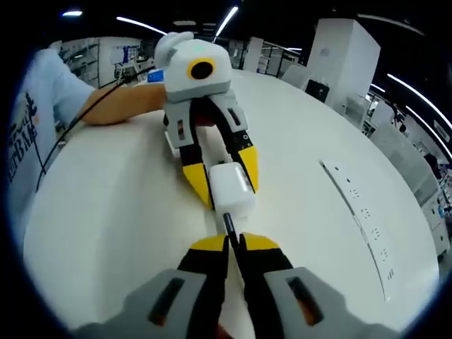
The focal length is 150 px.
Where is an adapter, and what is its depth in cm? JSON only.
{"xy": [232, 187], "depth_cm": 13.6}
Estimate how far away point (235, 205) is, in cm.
12.8
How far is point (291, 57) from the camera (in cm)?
395.7
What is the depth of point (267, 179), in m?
0.200
